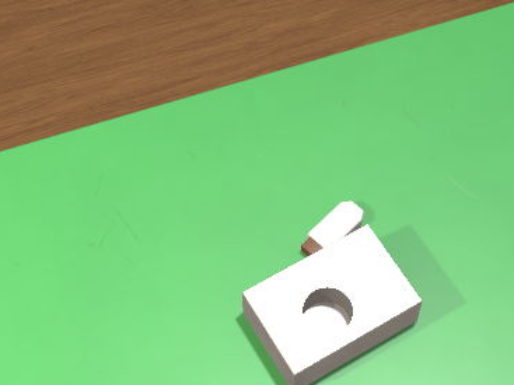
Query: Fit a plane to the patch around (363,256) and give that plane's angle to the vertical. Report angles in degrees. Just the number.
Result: 90
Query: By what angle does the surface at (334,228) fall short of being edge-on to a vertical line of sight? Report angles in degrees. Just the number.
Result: 90
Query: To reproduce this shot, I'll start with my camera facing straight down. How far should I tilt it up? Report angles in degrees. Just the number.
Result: 29
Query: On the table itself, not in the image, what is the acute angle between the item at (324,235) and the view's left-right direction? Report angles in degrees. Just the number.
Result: 45
